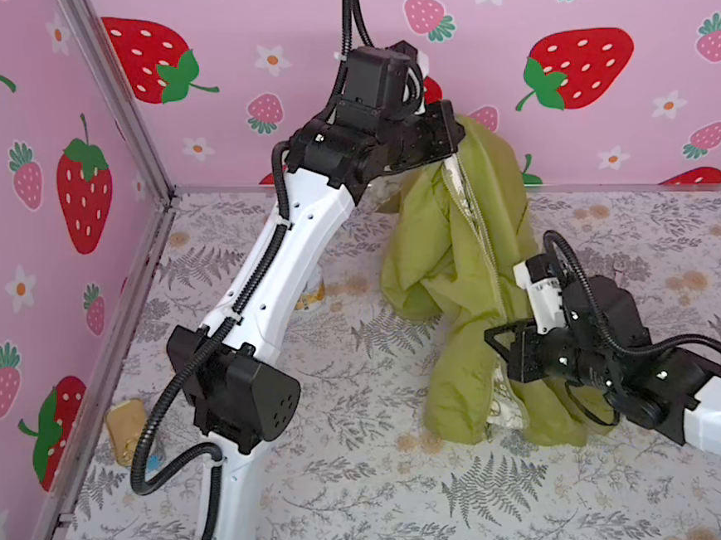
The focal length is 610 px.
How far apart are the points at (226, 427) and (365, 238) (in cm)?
61.3
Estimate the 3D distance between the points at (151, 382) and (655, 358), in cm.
76.6
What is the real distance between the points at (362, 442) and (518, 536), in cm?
25.7
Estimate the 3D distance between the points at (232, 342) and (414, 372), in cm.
50.6
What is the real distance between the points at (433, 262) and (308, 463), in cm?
34.8
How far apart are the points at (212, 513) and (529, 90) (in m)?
0.844
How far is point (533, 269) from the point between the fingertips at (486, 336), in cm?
12.8
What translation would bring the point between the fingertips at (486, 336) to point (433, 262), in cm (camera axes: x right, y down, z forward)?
-6.9, -9.6, 8.5
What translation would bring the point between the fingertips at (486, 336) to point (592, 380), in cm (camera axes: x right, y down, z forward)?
9.9, 2.6, -14.7
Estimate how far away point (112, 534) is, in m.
0.830
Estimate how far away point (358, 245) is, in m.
1.156
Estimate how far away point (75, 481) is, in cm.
89.2
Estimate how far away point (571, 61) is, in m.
1.064
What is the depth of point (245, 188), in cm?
125.6
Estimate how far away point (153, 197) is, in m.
1.249
